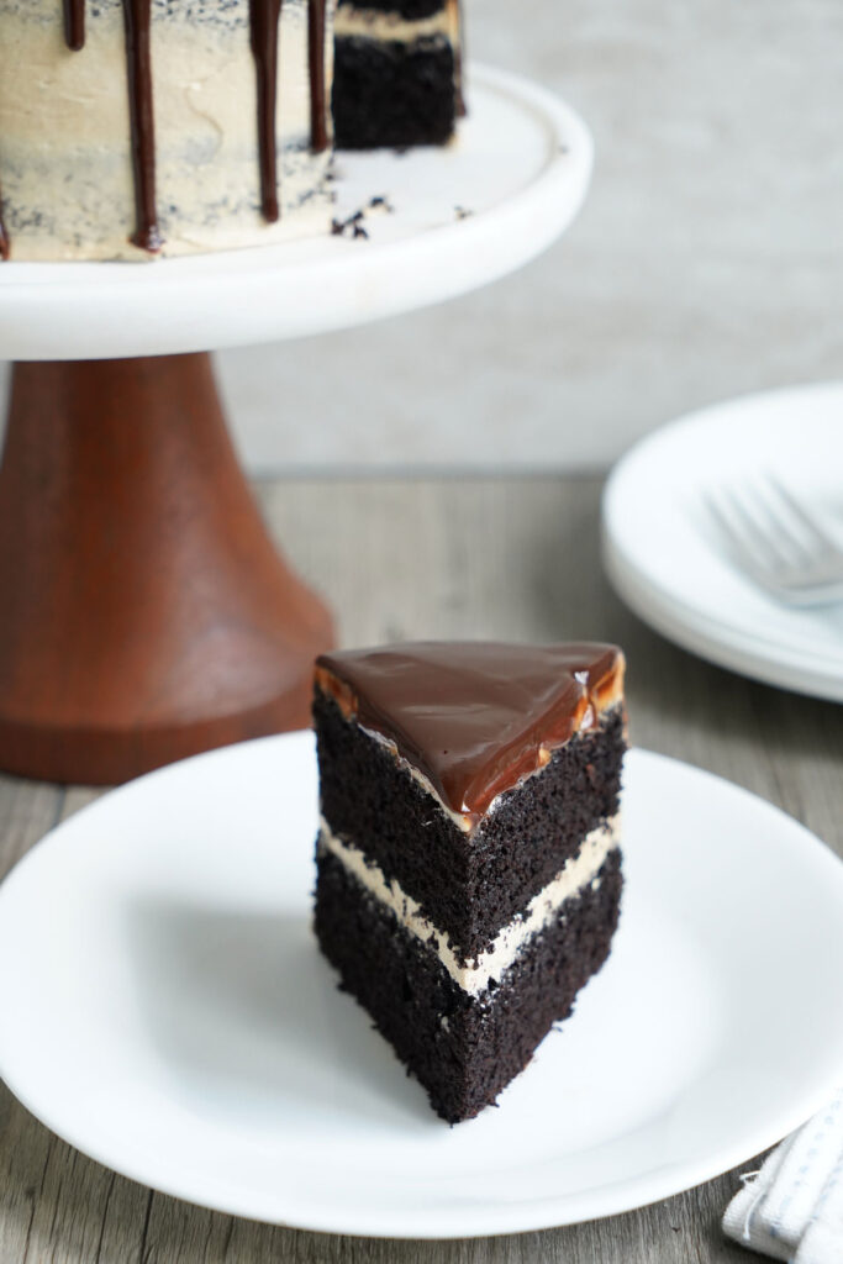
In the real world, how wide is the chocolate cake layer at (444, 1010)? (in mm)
~54 millimeters
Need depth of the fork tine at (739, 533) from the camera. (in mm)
~721 millimeters
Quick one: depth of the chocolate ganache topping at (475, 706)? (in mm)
~515 millimeters
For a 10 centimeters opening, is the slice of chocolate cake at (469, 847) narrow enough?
yes
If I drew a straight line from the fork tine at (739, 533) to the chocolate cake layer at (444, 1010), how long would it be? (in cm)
~24.6 centimeters
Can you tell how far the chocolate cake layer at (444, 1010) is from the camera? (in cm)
~52.4 centimeters
